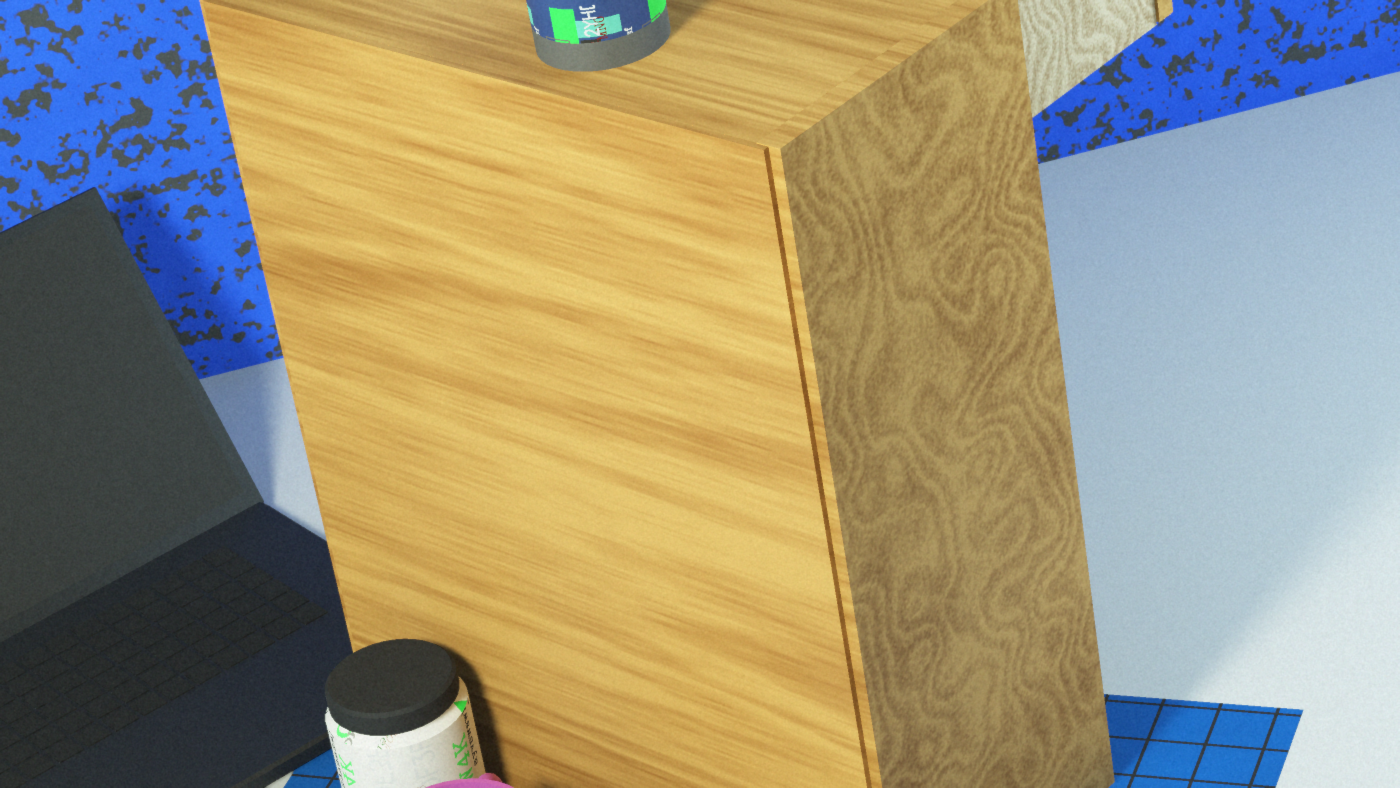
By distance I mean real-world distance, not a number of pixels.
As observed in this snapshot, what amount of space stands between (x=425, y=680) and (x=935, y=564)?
0.31m

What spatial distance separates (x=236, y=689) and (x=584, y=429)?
0.42 m

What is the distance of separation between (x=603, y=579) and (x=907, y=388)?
0.22 metres

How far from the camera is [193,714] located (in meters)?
2.41

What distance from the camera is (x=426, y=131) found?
205.4 cm

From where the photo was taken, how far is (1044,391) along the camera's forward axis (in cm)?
210.6

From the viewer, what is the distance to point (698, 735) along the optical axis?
2155 mm

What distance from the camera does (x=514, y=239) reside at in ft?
6.73

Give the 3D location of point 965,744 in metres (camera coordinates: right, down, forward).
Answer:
(0.133, 0.176, 2.128)

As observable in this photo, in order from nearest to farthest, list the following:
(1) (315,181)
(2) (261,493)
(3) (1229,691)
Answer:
(1) (315,181) < (3) (1229,691) < (2) (261,493)

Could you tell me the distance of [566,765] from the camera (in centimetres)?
224.8

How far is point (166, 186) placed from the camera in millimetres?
2686

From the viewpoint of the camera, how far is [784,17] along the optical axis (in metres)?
2.01

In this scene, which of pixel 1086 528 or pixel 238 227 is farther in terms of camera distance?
pixel 238 227

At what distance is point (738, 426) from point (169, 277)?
2.625 feet

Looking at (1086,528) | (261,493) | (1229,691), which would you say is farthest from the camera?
(261,493)

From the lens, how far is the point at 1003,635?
213.1cm

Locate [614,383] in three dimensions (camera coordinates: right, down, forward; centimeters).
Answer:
(-4.1, -0.5, 205.5)

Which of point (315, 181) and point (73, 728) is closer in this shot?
point (315, 181)

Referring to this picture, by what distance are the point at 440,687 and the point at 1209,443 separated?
542mm

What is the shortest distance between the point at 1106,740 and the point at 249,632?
0.54 m

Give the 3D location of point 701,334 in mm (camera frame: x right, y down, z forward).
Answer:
(1, -28, 1992)
